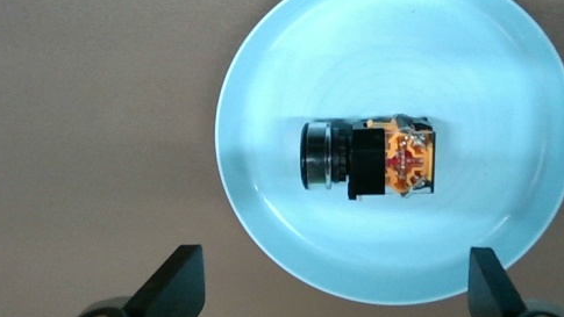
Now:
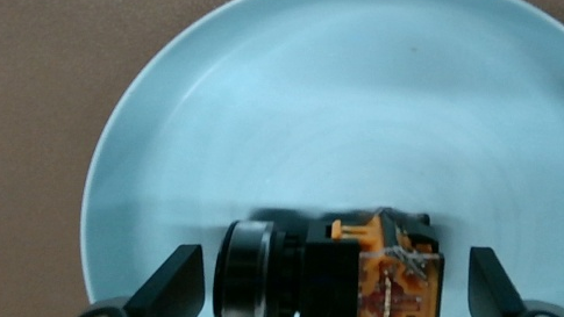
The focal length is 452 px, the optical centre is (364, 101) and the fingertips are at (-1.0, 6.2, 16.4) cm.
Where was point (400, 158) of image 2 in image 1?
[408, 81]
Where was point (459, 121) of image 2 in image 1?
[444, 56]
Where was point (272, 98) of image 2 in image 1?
[325, 47]
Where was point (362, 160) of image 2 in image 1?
[383, 83]
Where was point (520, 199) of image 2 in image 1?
[484, 104]
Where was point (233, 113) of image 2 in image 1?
[300, 57]
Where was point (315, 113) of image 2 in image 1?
[352, 55]
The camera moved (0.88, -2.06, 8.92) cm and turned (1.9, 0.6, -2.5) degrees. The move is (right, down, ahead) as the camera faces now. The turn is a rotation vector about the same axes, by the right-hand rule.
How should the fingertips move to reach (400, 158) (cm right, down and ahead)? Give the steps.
Same point in image 1: (408, 81)
Lens distortion: small
Corrected for the turn = (408, 81) rotated by (-1.9, -0.6, 2.5) degrees = (404, 98)
Parallax in y = 98 - 158 = -60 px
Pixels from centre = 98 - 101 = -3 px
Depth = (focal length * move down - pixels from centre * move ahead) / parallax = (452 * (-2.06) - (-3) * 8.92) / (-60) = (-931.12 - (-26.76)) / (-60) = -904.36 / (-60) = 15.1 cm
Right of the camera = (x - centre x) * depth / focal length = (400 - 364) * 15.1 / 452 = 1.2 cm
Down from the camera = (y - centre y) * depth / focal length = (158 - 101) * 15.1 / 452 = 1.9 cm
From the fingertips = (right, down, depth) - fingertips = (1.2, 1.9, 15.1) - (-1.0, 6.2, 16.4) = (2.2, -4.3, -1.3) cm
Between the fingers? no
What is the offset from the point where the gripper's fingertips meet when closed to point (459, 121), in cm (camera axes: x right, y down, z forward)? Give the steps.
Same point in image 1: (444, 56)
Lens distortion: small
Corrected for the turn = (444, 56) rotated by (-1.9, -0.6, 2.5) degrees = (440, 75)
Parallax in y = 75 - 121 = -46 px
Pixels from centre = 75 - 101 = -26 px
Depth = (focal length * move down - pixels from centre * move ahead) / parallax = (452 * (-2.06) - (-26) * 8.92) / (-46) = (-931.12 - (-231.92)) / (-46) = -699.2 / (-46) = 15.2 cm
Right of the camera = (x - centre x) * depth / focal length = (459 - 364) * 15.2 / 452 = 3.2 cm
Down from the camera = (y - centre y) * depth / focal length = (121 - 101) * 15.2 / 452 = 0.7 cm
From the fingertips = (right, down, depth) - fingertips = (3.2, 0.7, 15.2) - (-1.0, 6.2, 16.4) = (4.2, -5.5, -1.2) cm
Between the fingers? no
